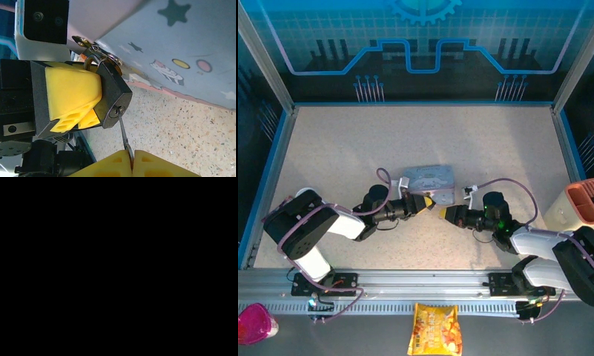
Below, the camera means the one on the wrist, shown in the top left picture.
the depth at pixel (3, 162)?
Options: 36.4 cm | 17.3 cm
36.4 cm
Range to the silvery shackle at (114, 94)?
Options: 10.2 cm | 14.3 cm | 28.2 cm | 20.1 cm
10.2 cm
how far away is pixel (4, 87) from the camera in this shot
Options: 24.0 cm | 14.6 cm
14.6 cm
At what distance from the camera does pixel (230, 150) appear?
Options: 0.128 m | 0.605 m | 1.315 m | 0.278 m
0.128 m
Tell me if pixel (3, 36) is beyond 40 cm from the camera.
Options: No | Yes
Yes
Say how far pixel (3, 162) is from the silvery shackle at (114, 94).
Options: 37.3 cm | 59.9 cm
37.3 cm
